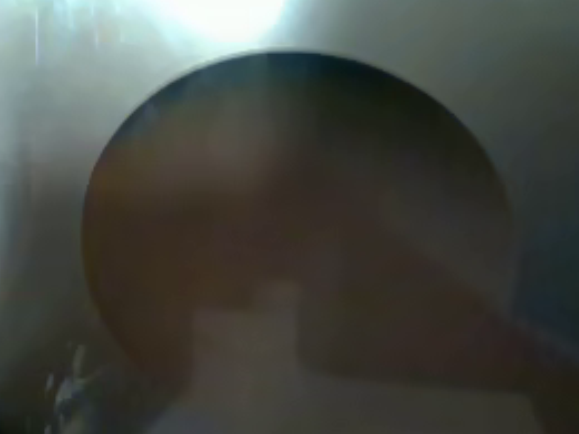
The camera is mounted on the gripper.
(1) How far is the point at [223, 27] away from the phone at [321, 239]?
[A] 6in [B] 3in [C] 2in [D] 1in
Solution: D
(2) Distance of the point at [297, 395] from the lens? Roughly is fine.
Solution: 4in
(3) Measure the straight-line distance from the point at [297, 395] to the point at [555, 47].
[A] 4in [B] 2in
Solution: B
